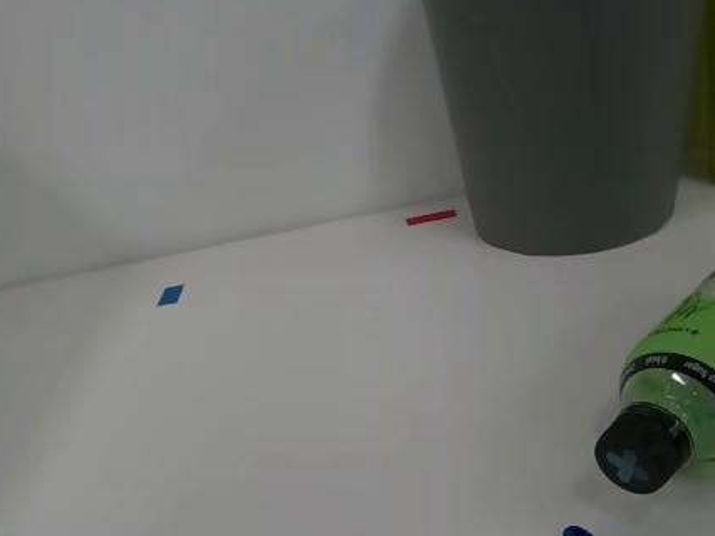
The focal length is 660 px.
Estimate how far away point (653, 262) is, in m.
0.455
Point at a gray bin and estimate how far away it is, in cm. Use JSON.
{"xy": [566, 61], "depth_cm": 40.9}
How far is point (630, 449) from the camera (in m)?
0.258
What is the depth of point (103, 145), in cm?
61.8
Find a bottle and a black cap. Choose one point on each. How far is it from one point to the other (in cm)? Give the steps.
Bottle: at (683, 388), depth: about 26.6 cm
Black cap: at (640, 449), depth: about 25.5 cm
Gap in the image plane: about 3.2 cm
Depth gap = 26.6 - 25.5 = 1.1 cm
Total distance = sqrt(gap in the image plane^2 + depth gap^2) = sqrt(3.2^2 + 1.1^2) = 3.4 cm
